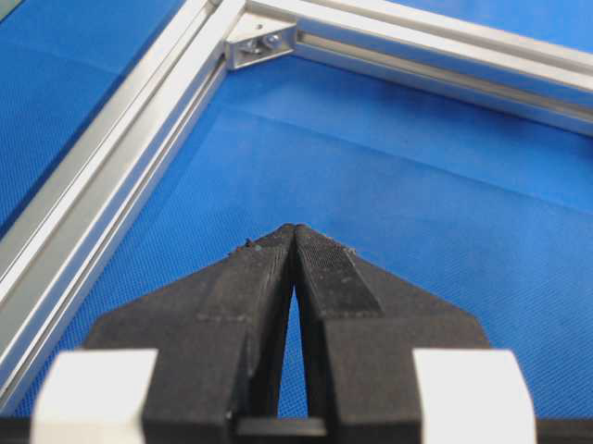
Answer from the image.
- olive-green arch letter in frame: False.
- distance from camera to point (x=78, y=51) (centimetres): 31.0
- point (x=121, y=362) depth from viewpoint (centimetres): 6.9
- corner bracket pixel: (x=260, y=42)
